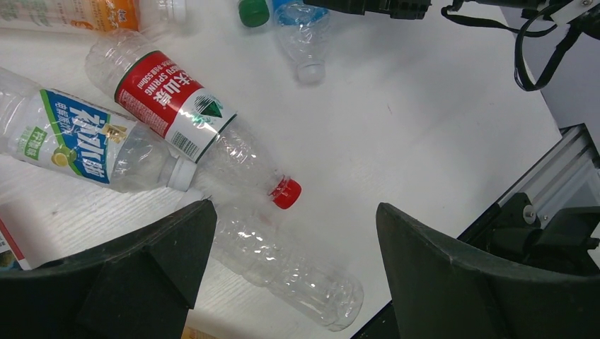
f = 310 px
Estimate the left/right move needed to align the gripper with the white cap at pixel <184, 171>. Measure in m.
0.107 m left
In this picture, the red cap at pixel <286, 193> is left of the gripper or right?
left
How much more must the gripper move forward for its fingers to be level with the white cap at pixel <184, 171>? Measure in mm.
around 97 mm
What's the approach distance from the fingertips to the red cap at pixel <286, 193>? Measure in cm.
around 10.2 cm
